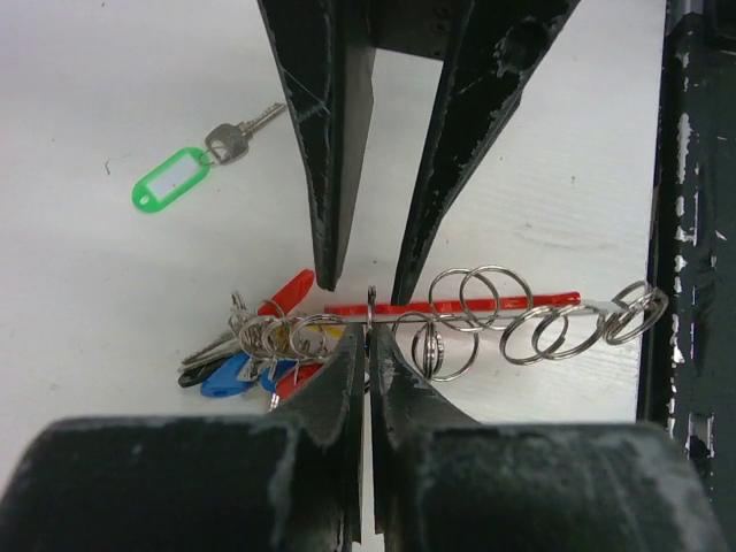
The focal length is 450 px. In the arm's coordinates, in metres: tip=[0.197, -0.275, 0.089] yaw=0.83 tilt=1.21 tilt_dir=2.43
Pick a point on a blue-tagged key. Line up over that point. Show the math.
Blue-tagged key: pixel (223, 384)
Where the gripper would land: (379, 364)
Error right in the picture ≈ -0.071 m
Error up in the picture ≈ -0.011 m
Picture right, in the arm's axes = (cos(yaw), sin(yaw)) = (cos(0.83), sin(0.83)) = (0.675, 0.738)
Picture up, in the arm's axes = (-sin(yaw), cos(yaw)) = (-0.738, 0.675)
Move = error right × picture right + error up × picture up = -0.071 × (0.675, 0.738) + (-0.011) × (-0.738, 0.675) = (-0.040, -0.060) m
New position = tip + move = (0.197, -0.275) + (-0.040, -0.060) = (0.157, -0.335) m
Distance to move = √((-0.040)² + (-0.060)²) = 0.072 m
Already lined up (within 0.02 m)? 0.072 ≥ 0.02, so no
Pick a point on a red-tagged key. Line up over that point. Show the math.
Red-tagged key: pixel (292, 293)
Where the gripper would land: (379, 364)
Error right in the picture ≈ -0.042 m
Error up in the picture ≈ 0.033 m
Picture right, in the arm's axes = (cos(yaw), sin(yaw)) = (cos(0.83), sin(0.83)) = (0.675, 0.738)
Picture up, in the arm's axes = (-sin(yaw), cos(yaw)) = (-0.738, 0.675)
Move = error right × picture right + error up × picture up = -0.042 × (0.675, 0.738) + 0.033 × (-0.738, 0.675) = (-0.053, -0.009) m
New position = tip + move = (0.197, -0.275) + (-0.053, -0.009) = (0.144, -0.284) m
Distance to move = √((-0.053)² + (-0.009)²) = 0.054 m
Already lined up (within 0.02 m)? 0.054 ≥ 0.02, so no
